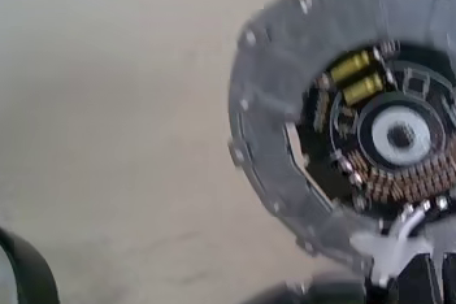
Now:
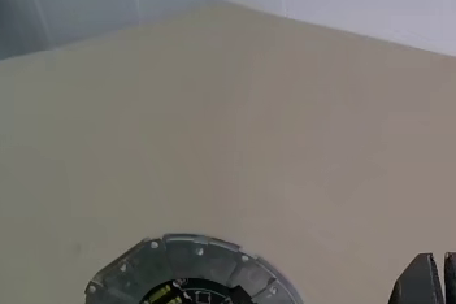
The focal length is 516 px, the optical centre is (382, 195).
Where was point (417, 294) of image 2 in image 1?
on the gripper
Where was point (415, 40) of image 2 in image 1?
out of view
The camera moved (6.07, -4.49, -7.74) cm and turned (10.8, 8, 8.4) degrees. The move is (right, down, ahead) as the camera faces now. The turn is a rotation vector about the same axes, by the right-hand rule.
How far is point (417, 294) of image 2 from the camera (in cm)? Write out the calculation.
In image 1: it moves with the camera, so can't triangulate
Depth by eye ≈ 8.1 cm
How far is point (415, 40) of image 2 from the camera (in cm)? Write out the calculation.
In image 1: out of view, so can't triangulate
Depth by eye ≈ 62.4 cm
